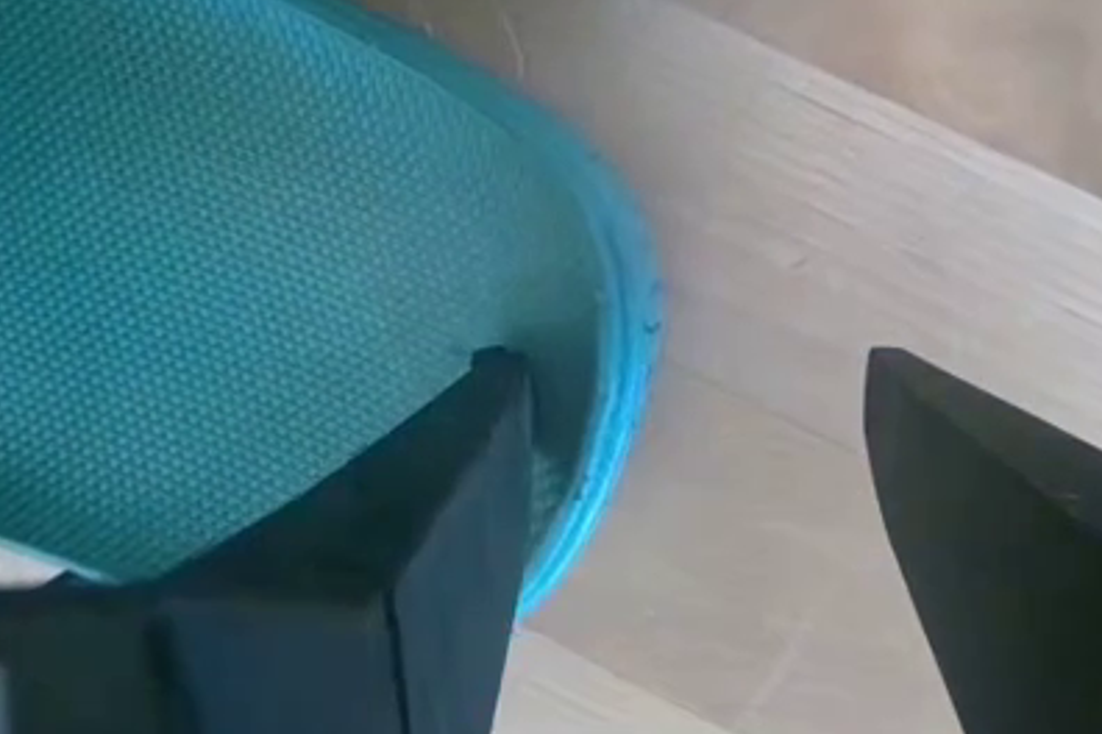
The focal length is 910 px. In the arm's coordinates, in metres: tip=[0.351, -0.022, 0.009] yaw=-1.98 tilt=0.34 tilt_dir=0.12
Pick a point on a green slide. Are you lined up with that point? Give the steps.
Green slide: pixel (107, 190)
Spot straight below the gripper: (733, 365)
Offset right in the picture: about -0.087 m
Offset up in the picture: about 0.024 m
Picture right, in the arm's axes = (cos(yaw), sin(yaw)) = (cos(-1.98), sin(-1.98)) = (-0.398, -0.917)
Picture up, in the arm's axes = (-sin(yaw), cos(yaw)) = (0.917, -0.398)
Move = offset right * picture right + offset up * picture up = -0.087 * (-0.398, -0.917) + 0.024 * (0.917, -0.398) = (0.057, 0.070) m
Target = tip + move = (0.351, -0.022) + (0.057, 0.070) = (0.408, 0.048) m
Distance to move = sqrt(0.057^2 + 0.070^2) = 0.090 m
Lined up (within 0.02 m)? 0.090 >= 0.02, so no
